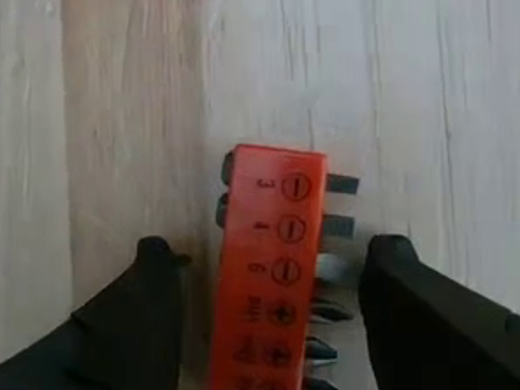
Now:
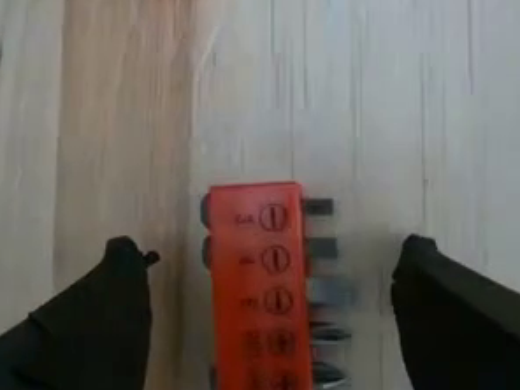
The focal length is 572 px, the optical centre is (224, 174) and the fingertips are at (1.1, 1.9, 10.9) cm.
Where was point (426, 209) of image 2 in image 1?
[451, 161]
